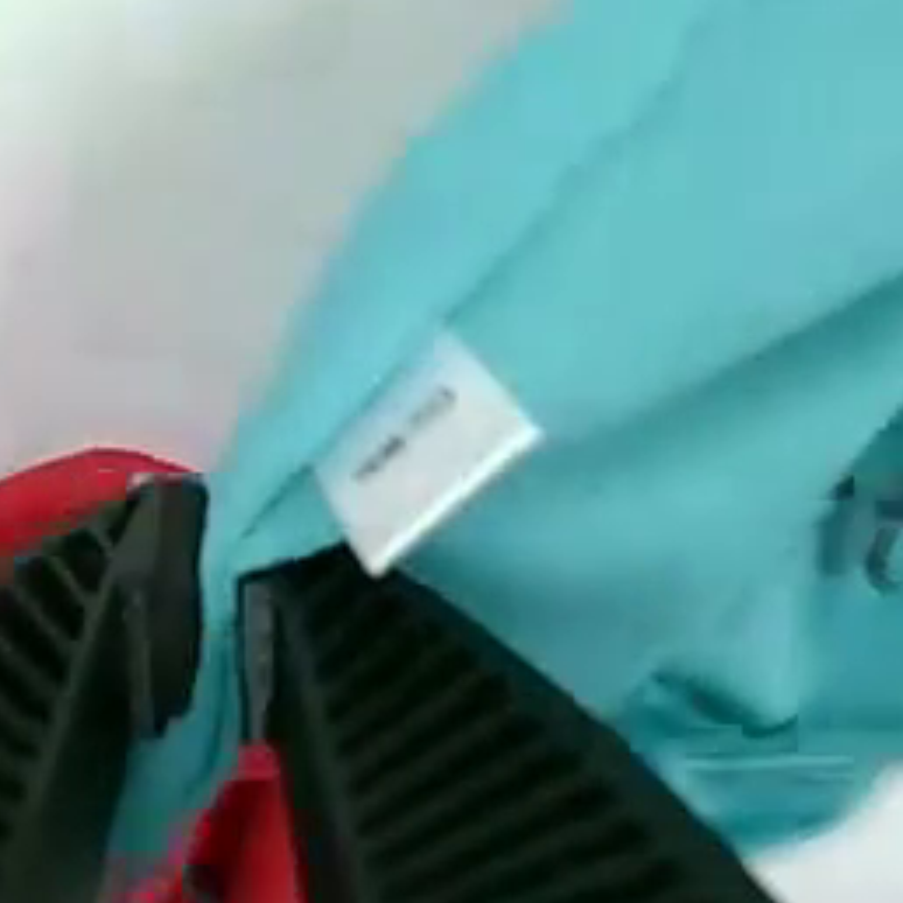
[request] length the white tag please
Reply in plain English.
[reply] The physical length of the white tag comes to roughly 1.5 cm.
